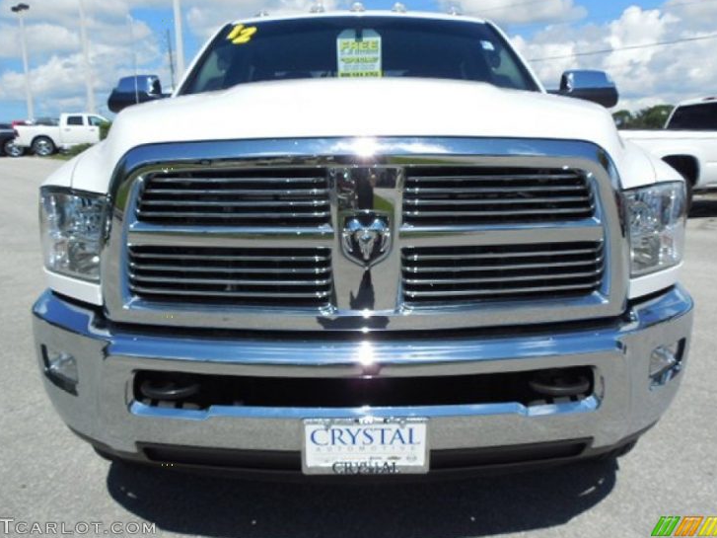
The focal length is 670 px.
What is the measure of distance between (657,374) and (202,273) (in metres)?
1.55

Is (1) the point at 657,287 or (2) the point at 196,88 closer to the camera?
(1) the point at 657,287

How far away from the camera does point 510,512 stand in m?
2.58

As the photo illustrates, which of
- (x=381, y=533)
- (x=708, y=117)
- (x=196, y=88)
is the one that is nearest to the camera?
(x=381, y=533)

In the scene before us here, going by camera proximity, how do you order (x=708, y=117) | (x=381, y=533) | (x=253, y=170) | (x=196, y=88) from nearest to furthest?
(x=253, y=170) → (x=381, y=533) → (x=196, y=88) → (x=708, y=117)

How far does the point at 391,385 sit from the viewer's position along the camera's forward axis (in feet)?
7.08

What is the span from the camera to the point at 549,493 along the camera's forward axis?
2.72 m

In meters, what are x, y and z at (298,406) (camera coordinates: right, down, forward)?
(-0.19, 0.44, 2.15)

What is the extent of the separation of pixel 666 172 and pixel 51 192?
7.17 ft

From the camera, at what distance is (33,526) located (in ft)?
8.18

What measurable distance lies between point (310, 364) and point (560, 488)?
1381 millimetres

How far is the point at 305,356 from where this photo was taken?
6.63 feet

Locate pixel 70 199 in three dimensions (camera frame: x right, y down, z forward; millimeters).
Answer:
(-982, -235, 2281)

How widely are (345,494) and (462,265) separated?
117 cm

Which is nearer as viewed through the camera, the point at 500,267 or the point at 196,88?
the point at 500,267

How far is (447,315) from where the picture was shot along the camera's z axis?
208 cm

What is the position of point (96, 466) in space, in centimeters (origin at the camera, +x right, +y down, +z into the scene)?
(-115, 86, 293)

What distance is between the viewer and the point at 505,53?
3.97 m

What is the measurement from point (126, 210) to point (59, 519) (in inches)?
50.6

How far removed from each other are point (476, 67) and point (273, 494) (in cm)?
255

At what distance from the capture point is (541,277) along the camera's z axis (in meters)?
2.12

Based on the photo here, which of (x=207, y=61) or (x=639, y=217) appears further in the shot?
(x=207, y=61)

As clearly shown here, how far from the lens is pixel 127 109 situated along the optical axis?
2590 millimetres
